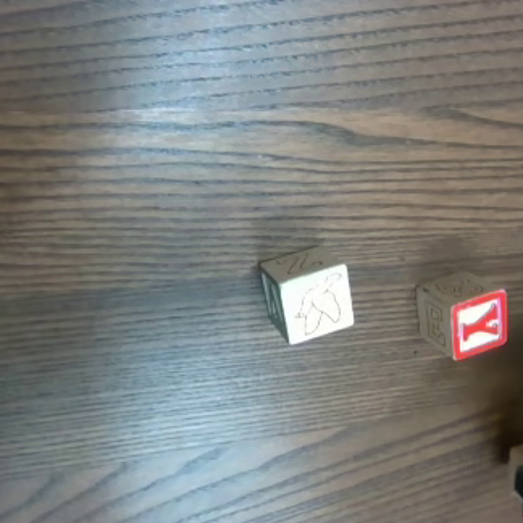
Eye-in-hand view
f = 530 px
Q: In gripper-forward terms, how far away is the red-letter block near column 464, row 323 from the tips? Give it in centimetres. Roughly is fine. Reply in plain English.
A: For the fingertips to be even with the red-letter block near column 464, row 323, the arm must advance 14 cm.
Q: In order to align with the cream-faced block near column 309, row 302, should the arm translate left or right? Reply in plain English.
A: With respect to the fingers, the cream-faced block near column 309, row 302 is located on the right.
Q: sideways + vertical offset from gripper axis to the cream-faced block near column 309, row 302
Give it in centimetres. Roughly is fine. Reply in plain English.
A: The alignment correction needed for the cream-faced block near column 309, row 302 in the gripper's frame is 2 cm right and 3 cm down.
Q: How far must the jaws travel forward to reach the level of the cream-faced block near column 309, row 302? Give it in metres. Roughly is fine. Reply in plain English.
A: The cream-faced block near column 309, row 302 lies ahead of the gripper tips, along the gripper axis, by 0.12 m.
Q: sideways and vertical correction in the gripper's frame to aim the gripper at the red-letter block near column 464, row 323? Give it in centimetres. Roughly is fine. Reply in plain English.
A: The alignment correction needed for the red-letter block near column 464, row 323 in the tool frame is 10 cm right and 5 cm down.
